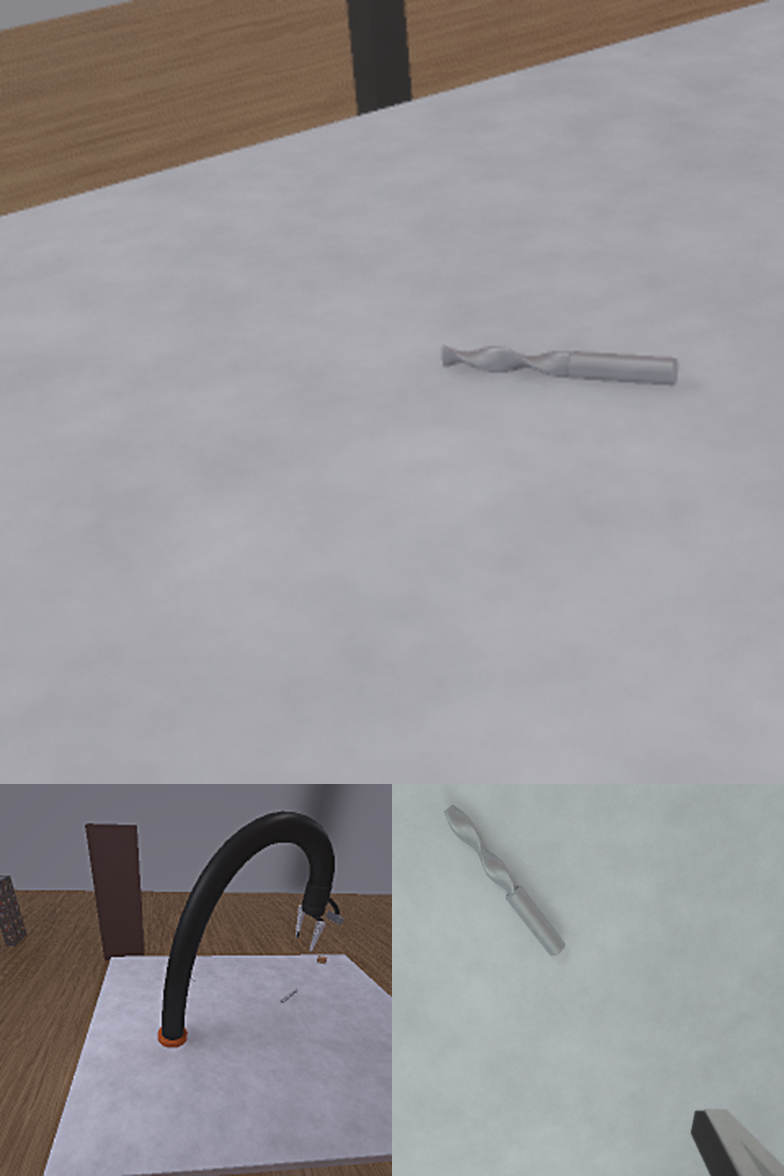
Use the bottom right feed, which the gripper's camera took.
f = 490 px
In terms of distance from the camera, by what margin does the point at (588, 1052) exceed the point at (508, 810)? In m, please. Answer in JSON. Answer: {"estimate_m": 0.081}
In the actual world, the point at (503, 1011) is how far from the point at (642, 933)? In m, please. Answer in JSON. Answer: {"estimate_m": 0.110}
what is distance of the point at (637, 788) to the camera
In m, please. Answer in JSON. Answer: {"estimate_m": 0.285}
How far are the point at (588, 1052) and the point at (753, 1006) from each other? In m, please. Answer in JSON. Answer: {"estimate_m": 0.122}
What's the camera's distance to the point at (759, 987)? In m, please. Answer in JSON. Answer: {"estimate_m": 0.355}
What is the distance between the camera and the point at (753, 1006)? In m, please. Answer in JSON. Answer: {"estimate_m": 0.361}
